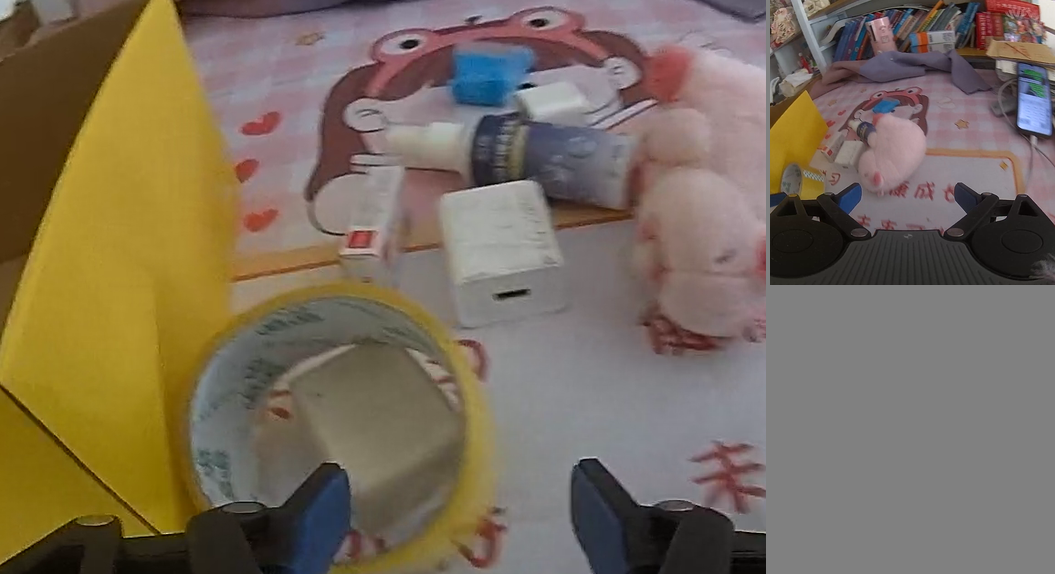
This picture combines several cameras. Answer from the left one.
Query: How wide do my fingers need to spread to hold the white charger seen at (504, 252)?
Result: 4 centimeters
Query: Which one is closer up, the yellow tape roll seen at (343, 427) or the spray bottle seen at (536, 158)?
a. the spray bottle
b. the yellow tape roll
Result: b.
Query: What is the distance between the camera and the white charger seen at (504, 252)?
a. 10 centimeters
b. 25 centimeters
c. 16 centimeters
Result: b.
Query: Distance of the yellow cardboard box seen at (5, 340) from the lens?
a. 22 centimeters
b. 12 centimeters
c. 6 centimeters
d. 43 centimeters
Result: b.
